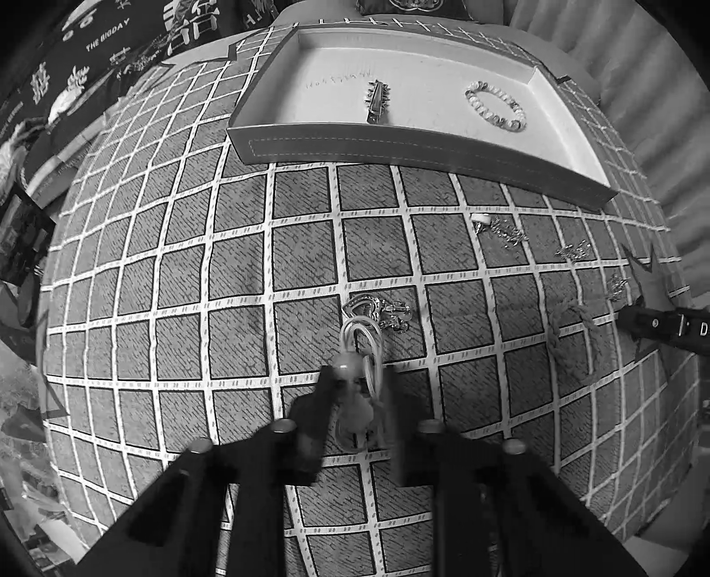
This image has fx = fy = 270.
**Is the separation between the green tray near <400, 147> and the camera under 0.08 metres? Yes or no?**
No

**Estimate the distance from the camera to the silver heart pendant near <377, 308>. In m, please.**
0.130 metres

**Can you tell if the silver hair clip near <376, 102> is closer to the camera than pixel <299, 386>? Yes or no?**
No

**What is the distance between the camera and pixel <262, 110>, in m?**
0.160 metres

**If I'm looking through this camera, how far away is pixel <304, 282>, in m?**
0.132 metres

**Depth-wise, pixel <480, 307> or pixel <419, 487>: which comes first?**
Pixel <419, 487>

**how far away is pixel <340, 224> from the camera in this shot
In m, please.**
0.141 metres

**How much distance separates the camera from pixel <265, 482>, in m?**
0.054 metres

